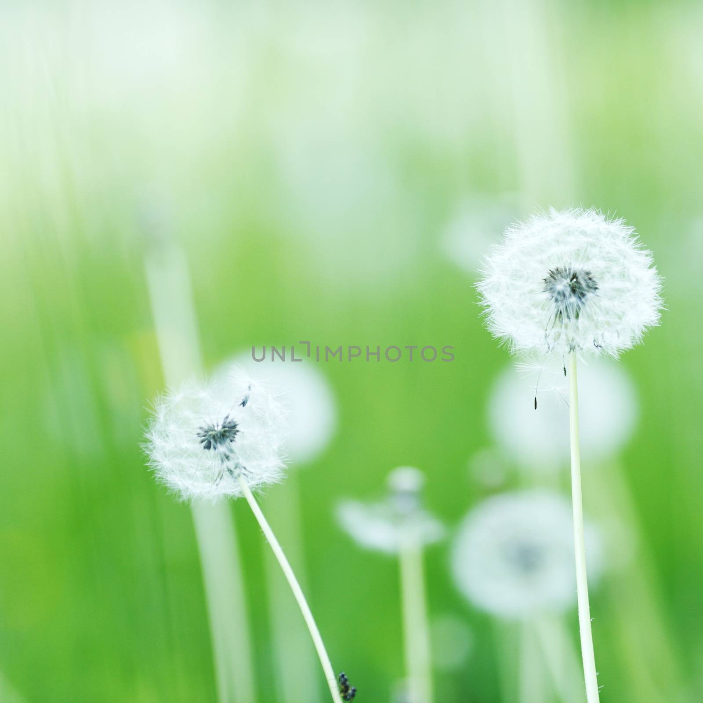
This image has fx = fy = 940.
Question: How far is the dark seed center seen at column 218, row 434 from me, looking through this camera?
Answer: ~8.7 in

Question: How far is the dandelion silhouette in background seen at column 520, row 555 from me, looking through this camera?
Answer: ~11.5 in

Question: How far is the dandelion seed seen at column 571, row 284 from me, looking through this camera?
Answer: ~8.3 in

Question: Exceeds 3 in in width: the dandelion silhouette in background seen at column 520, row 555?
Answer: no

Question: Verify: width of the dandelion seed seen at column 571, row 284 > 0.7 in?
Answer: yes

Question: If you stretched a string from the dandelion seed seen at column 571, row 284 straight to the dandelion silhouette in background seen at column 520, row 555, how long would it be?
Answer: ~4.4 in

